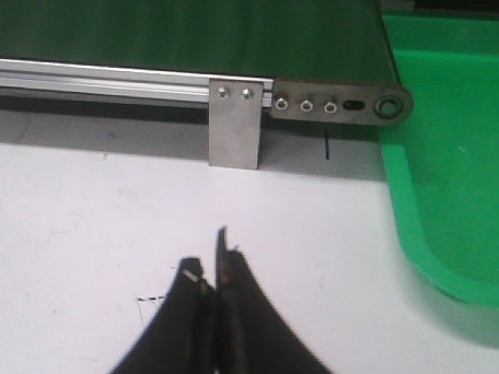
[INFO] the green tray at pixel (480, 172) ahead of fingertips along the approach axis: 24 centimeters
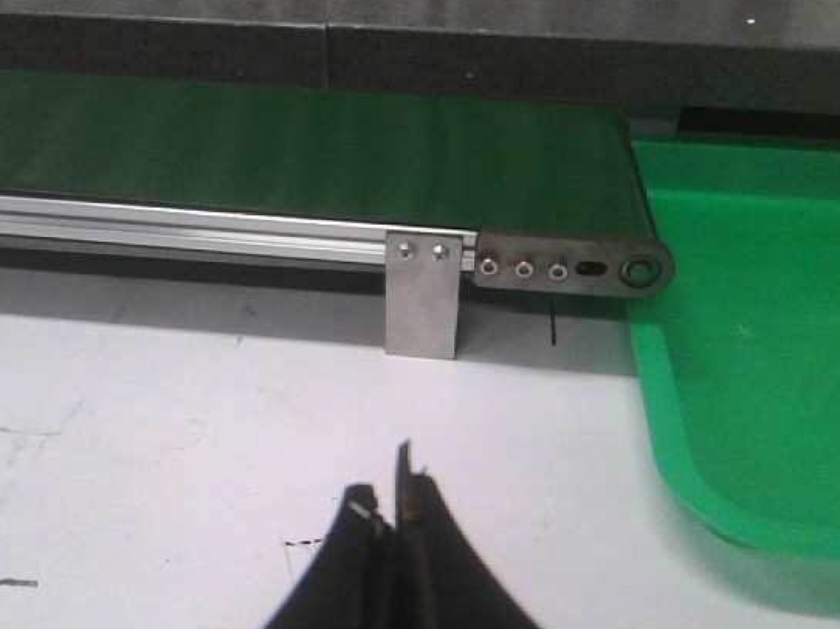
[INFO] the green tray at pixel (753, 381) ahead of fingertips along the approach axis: 22 centimeters
